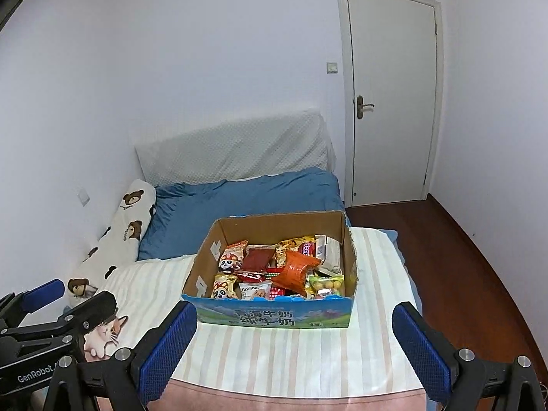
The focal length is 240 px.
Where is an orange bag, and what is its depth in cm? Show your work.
Position in the image: (295, 272)
Edges: (287, 290), (304, 254)
Size in the image = √((304 − 287)² + (290 − 254)²) = 40 px
Real size ≈ 8.9 cm
Depth = focal length × real size ÷ size in the image = 240 × 8.9 ÷ 40 = 53.4 cm
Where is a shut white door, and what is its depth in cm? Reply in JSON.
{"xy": [392, 96], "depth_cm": 144.3}
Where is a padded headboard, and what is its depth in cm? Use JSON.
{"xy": [234, 149], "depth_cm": 174.2}
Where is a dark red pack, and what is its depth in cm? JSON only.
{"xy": [258, 258], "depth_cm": 58.1}
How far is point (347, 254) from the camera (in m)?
0.55
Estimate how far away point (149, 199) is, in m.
1.55
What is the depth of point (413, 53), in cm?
120.2
